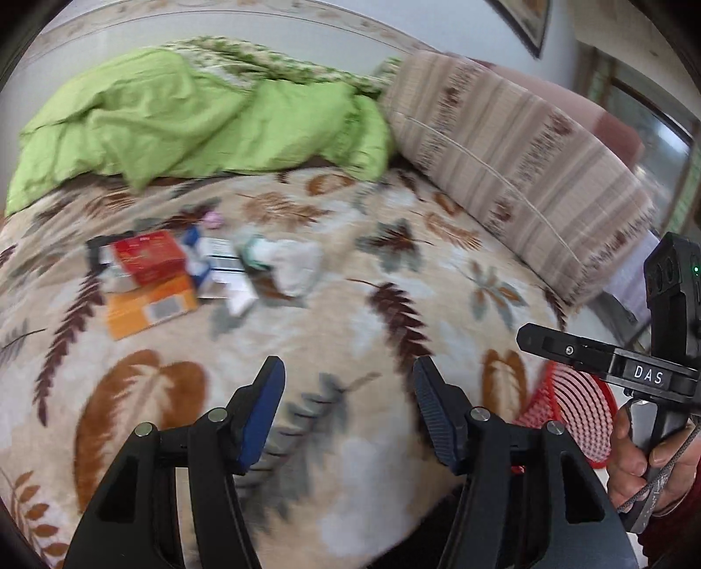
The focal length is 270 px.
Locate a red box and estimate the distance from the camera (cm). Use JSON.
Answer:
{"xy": [149, 256], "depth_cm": 21.3}

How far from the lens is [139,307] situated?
0.204 metres

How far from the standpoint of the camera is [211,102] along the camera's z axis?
430 millimetres

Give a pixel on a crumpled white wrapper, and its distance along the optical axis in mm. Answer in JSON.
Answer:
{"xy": [296, 265], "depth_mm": 285}

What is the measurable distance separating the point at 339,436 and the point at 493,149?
0.624m

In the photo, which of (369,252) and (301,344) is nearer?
(301,344)

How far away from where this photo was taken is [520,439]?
6.3cm

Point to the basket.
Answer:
[578, 412]

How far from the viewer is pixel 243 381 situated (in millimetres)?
207

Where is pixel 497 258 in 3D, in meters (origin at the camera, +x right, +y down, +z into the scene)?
(0.310, -0.069, 0.501)

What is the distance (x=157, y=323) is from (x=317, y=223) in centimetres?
28.8

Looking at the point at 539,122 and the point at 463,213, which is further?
the point at 463,213

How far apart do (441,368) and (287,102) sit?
0.675m

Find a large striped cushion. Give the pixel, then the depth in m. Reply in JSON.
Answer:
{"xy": [517, 153], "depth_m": 0.446}

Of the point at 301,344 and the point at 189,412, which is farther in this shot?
the point at 301,344

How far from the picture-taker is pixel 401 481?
176 millimetres

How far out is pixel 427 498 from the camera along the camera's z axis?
171 mm

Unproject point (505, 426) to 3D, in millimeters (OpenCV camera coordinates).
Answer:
(48, 42, 65)

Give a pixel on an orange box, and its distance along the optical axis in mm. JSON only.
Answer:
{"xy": [151, 307], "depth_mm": 211}

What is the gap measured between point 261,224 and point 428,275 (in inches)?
10.46

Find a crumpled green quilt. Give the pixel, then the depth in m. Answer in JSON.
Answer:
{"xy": [184, 127], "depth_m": 0.395}

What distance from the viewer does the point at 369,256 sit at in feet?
1.281

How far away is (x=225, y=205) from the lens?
41.5 centimetres
